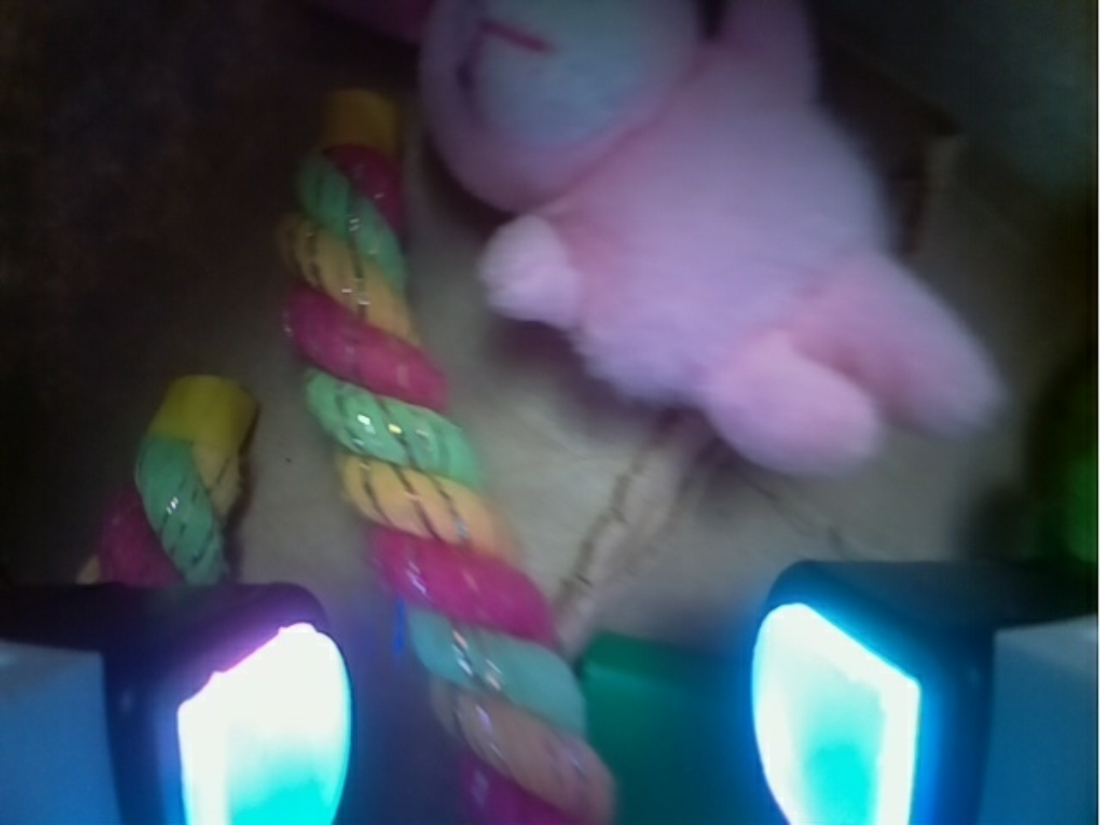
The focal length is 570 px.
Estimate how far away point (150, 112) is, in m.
0.082
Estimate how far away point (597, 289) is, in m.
0.069
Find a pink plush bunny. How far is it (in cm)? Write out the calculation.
Location: (696, 232)
Edge pixels: (513, 316), (845, 139)
Span in pixels = sqrt((845 - 513)^2 + (316 - 139)^2) = 376 px
True span ≈ 4.7 cm
Distance = focal length * true span / span in pixels = 570 * 4.7 / 376 = 7.1 cm
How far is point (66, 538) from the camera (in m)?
0.091
